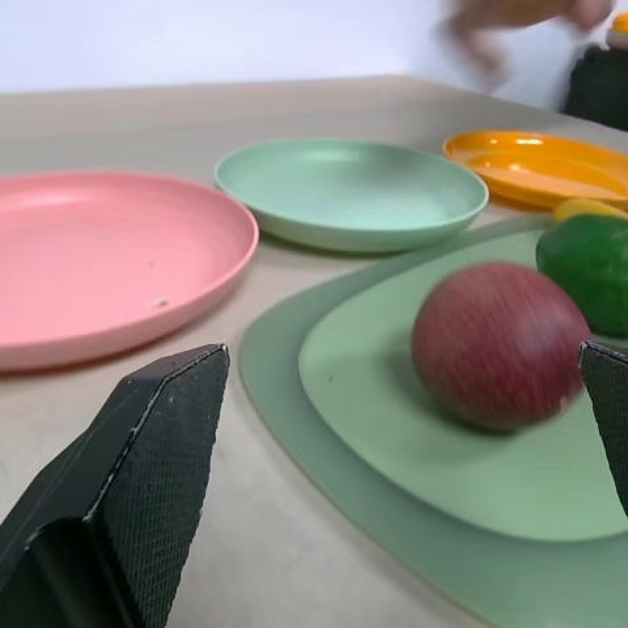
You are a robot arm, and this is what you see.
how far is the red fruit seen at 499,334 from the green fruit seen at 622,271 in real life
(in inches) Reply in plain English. Straight-line distance, the green fruit seen at 622,271 to the red fruit seen at 499,334: 4.0 in.
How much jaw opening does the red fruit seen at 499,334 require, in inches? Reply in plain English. The breadth of the red fruit seen at 499,334 is about 2.2 in.
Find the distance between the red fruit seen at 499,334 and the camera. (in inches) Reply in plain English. From the lens, the red fruit seen at 499,334 is about 6.6 in away.
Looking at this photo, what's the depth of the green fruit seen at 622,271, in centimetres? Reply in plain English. The estimated depth of the green fruit seen at 622,271 from the camera is 23.1 cm.
